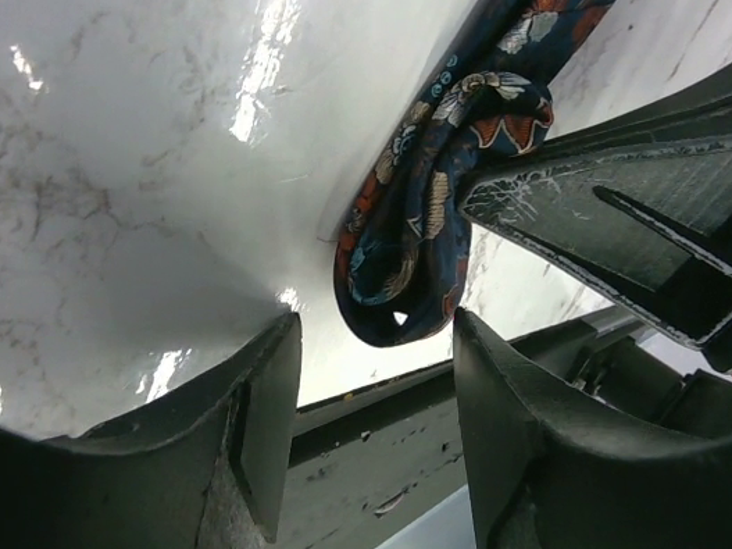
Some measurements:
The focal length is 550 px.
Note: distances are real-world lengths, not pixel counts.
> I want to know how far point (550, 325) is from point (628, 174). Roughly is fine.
approx. 0.25 m
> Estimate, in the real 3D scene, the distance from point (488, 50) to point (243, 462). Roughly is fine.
approx. 0.11 m
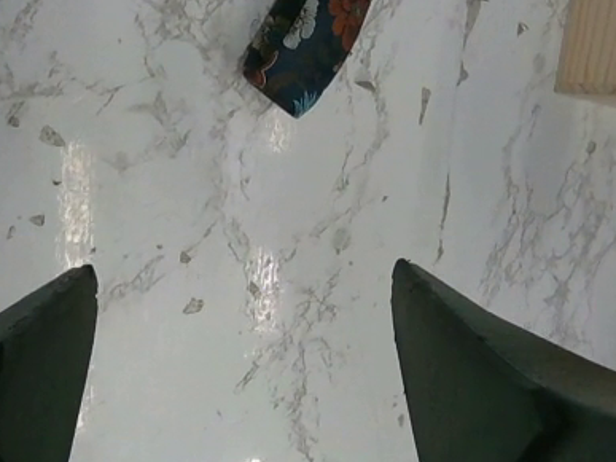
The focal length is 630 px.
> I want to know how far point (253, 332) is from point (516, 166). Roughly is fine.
approx. 0.22 m
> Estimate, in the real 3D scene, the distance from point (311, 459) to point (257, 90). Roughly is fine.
approx. 0.21 m
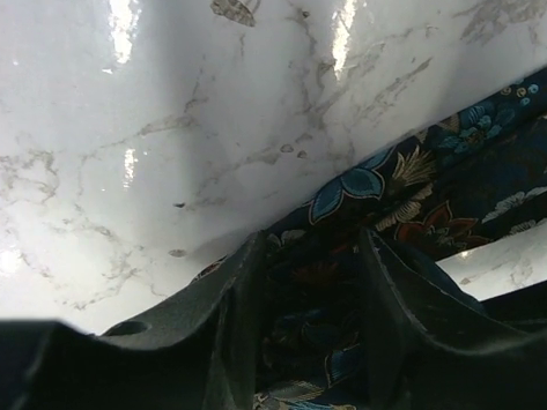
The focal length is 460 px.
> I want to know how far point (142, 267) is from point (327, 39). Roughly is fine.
approx. 0.11 m
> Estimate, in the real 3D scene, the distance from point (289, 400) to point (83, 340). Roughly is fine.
approx. 0.12 m
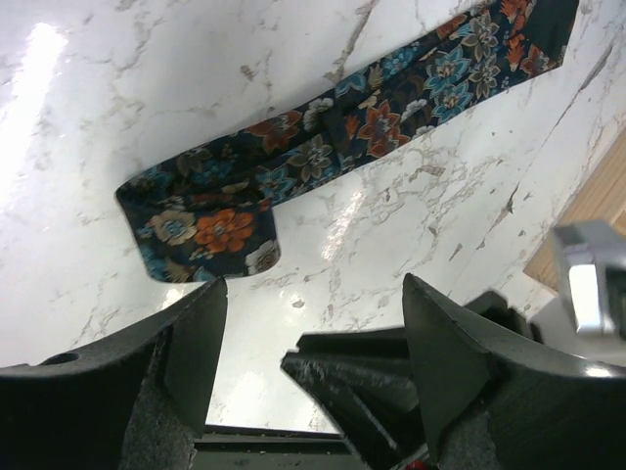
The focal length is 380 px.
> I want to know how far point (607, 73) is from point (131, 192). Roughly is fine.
approx. 0.46 m
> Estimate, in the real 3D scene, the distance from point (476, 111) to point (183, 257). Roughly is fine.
approx. 0.27 m
